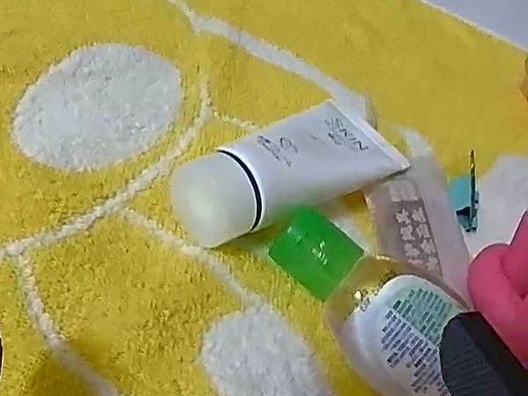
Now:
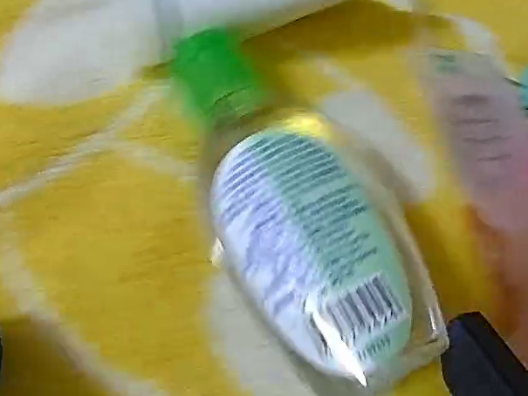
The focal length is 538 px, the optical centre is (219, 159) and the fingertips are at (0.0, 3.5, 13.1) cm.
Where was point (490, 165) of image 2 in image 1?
[420, 261]
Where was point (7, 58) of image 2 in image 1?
[23, 110]
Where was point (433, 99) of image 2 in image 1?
[378, 200]
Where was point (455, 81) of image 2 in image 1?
[397, 186]
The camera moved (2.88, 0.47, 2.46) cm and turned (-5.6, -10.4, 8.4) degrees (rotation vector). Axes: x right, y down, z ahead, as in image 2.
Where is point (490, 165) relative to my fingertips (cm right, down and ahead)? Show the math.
In image 1: (420, 261)
Lens distortion: too large to triangulate
Depth ≈ 14.3 cm
Right of the camera ≈ 7.9 cm
Down from the camera ≈ 0.2 cm
Offset = (right, down, depth) - fingertips = (7.9, 0.2, 14.3) - (0.0, 3.5, 13.1) = (7.9, -3.3, 1.2) cm
Between the fingers? no
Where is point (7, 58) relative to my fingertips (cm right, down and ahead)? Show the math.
In image 1: (23, 110)
Lens distortion: noticeable, but triangulation still works here
Corrected for the turn = (23, 110) rotated by (5.6, 10.4, -8.4) degrees = (118, 81)
Parallax in x = 118 - 7 = 111 px
Pixels from centre = 118 - 219 = -101 px
Depth = (focal length * move right - pixels from centre * move ahead) / parallax = (538 * 2.88 - (-101) * 2.46) / 111 = (1549.44 - (-248.46)) / 111 = 1797.9 / 111 = 16.2 cm
Right of the camera ≈ -6.9 cm
Down from the camera ≈ -3.3 cm
Offset = (right, down, depth) - fingertips = (-6.9, -3.3, 16.2) - (0.0, 3.5, 13.1) = (-6.9, -6.8, 3.1) cm
Between the fingers? no
